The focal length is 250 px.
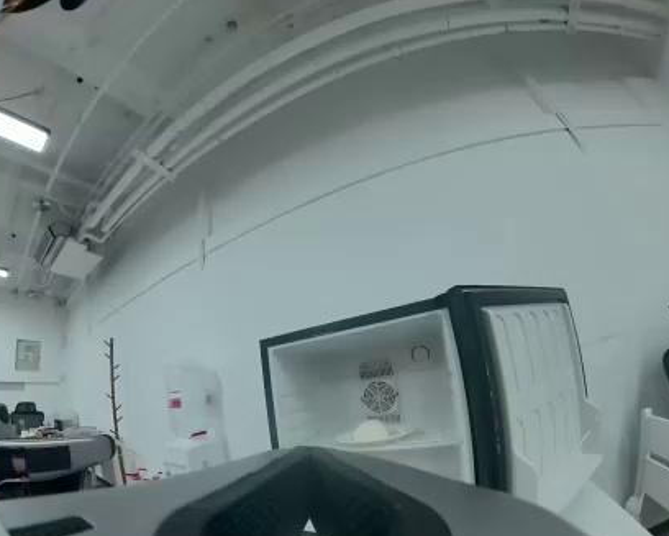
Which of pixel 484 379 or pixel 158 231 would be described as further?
pixel 158 231

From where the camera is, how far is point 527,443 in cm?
30.1

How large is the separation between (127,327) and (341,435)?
2.458m

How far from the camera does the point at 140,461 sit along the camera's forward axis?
130.3 cm

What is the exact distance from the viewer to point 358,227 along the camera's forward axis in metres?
1.281

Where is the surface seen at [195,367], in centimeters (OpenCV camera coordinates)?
(-85.3, 58.8, 128.7)

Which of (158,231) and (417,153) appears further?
(158,231)

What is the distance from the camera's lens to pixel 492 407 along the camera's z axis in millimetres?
292

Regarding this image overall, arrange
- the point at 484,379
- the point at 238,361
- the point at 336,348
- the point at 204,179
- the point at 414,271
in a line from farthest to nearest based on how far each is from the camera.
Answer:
the point at 204,179 > the point at 238,361 > the point at 414,271 > the point at 336,348 > the point at 484,379

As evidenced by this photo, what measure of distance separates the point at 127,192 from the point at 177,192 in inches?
18.73

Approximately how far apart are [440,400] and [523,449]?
0.782 feet

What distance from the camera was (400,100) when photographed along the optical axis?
1456 millimetres

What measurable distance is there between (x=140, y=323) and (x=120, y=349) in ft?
1.577

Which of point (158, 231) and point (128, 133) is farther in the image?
point (158, 231)

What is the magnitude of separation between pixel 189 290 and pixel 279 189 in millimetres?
968

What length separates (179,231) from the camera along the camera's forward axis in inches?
75.29

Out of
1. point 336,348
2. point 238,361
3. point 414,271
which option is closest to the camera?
point 336,348

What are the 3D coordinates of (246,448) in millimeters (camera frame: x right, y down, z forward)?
(-476, 971, 1062)

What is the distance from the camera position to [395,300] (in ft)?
3.539

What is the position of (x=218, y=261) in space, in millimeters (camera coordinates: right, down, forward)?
(-786, -66, 1603)

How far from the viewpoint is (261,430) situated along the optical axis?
3.562 feet

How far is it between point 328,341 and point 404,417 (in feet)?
0.942

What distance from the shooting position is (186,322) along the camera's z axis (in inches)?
61.05
